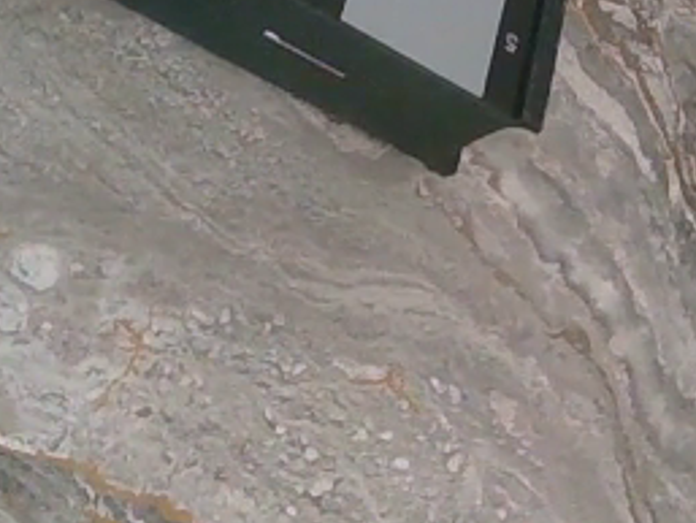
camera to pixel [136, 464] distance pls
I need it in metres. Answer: Close to 0.238 m.
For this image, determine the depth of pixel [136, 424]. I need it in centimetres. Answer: Estimated at 24.0 cm.
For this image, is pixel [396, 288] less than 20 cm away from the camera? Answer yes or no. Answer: no
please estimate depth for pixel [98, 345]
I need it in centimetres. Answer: Approximately 24.0 cm.
